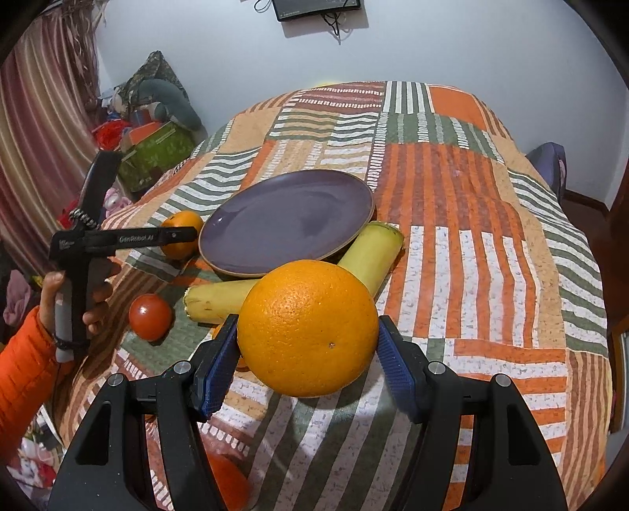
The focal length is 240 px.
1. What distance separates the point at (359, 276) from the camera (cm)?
16.4cm
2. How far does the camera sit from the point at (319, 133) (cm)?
39.5cm
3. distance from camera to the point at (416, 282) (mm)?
172mm
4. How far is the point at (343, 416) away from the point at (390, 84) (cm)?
63.3cm
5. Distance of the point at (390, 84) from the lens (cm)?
44.4cm
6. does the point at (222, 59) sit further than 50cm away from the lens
Yep
